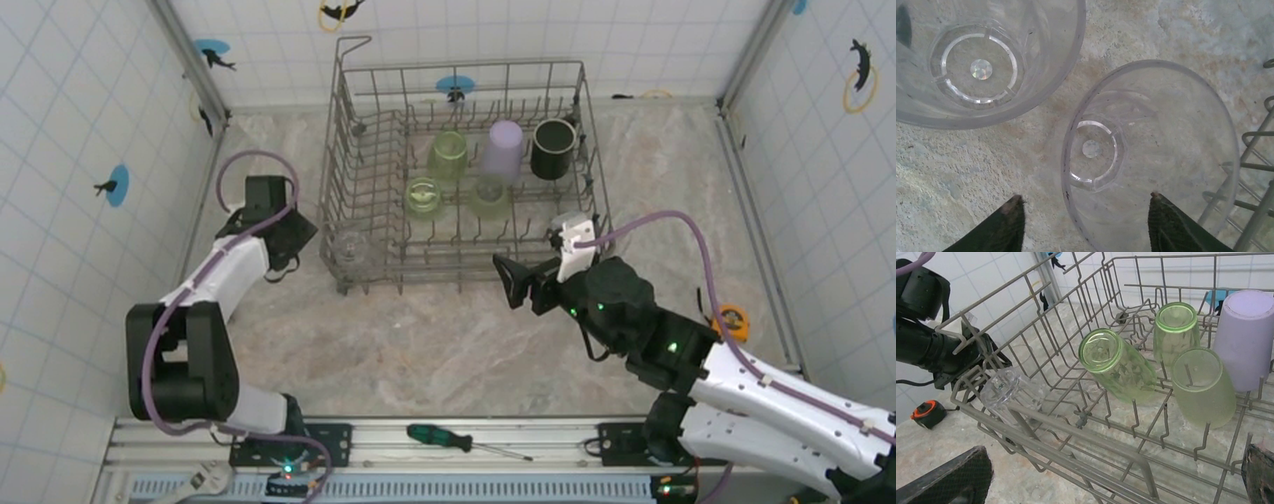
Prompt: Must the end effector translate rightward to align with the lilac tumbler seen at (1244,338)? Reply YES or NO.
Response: YES

